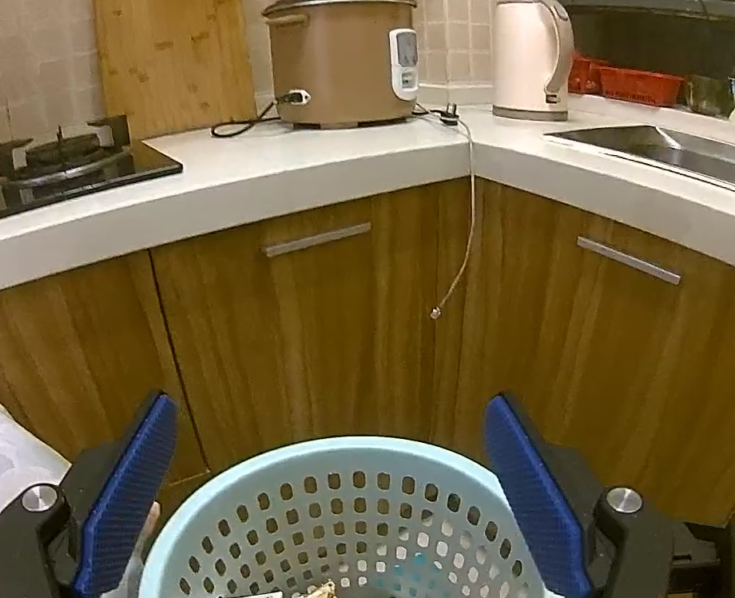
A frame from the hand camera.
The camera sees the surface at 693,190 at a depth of forty-four centimetres.
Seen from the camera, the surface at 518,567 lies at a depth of thirty centimetres.
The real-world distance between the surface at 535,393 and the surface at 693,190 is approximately thirty-eight centimetres.
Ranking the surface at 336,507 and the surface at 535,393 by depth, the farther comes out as the surface at 535,393.
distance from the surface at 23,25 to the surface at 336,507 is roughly one hundred one centimetres
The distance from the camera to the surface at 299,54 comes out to seventy-three centimetres.
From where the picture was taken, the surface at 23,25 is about sixty-nine centimetres away.
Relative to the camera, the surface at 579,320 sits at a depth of sixty centimetres.
